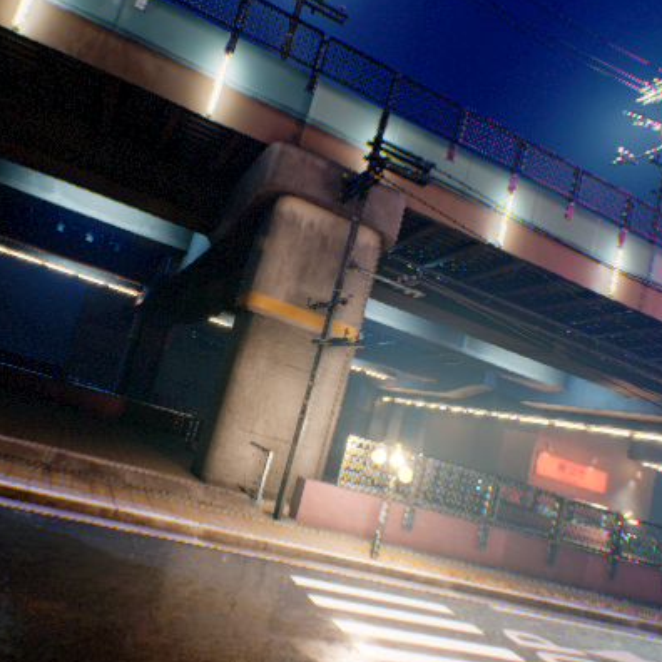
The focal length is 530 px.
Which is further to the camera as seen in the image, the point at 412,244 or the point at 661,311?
the point at 661,311

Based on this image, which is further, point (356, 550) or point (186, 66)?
point (186, 66)

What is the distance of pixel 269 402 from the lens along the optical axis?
13.8 m

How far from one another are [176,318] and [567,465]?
30067mm

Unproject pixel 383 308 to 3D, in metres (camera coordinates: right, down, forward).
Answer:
(2.38, -1.13, 26.74)

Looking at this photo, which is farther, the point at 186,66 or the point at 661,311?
the point at 661,311

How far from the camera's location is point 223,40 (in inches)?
563

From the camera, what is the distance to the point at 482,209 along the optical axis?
18.1m

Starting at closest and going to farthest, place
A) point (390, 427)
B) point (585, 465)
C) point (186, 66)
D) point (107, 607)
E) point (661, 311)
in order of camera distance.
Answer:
1. point (107, 607)
2. point (186, 66)
3. point (661, 311)
4. point (585, 465)
5. point (390, 427)

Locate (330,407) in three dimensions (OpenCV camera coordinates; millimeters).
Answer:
(-111, 2043, 14650)

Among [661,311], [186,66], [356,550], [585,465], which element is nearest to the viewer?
[356,550]

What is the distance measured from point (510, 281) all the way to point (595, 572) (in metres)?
10.1

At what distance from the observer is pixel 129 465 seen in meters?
11.5

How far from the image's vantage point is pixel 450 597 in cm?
1101

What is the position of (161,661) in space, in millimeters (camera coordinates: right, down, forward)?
(-1598, 3077, 4838)

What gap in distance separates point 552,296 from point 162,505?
1738 cm

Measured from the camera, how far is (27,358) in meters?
37.9

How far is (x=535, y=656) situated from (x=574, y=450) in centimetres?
3670

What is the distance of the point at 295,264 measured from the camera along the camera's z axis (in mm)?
14217

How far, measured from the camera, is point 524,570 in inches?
603

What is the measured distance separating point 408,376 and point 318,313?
103ft

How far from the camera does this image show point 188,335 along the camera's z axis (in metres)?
54.0

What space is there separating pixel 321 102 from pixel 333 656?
13935 mm
